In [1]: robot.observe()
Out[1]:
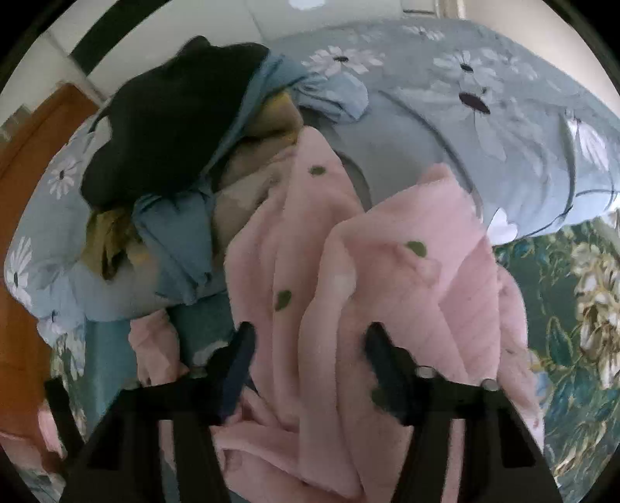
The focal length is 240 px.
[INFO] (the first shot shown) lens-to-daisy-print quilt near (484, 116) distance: 0.180 meters
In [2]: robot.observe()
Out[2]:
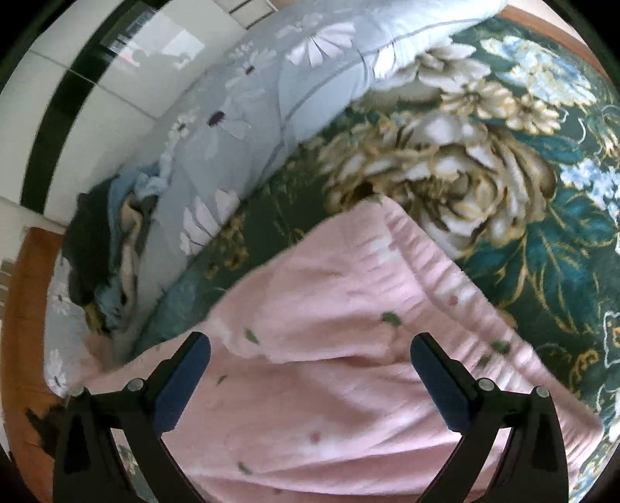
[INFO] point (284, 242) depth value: 0.250 meters
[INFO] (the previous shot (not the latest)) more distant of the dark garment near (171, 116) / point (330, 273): the dark garment near (171, 116)
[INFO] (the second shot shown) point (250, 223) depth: 0.286 meters
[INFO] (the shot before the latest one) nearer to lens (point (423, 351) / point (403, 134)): point (423, 351)
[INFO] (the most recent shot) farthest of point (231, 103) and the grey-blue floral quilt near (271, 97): point (231, 103)
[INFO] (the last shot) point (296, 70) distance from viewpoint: 0.237 meters
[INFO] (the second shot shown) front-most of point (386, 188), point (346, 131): point (386, 188)
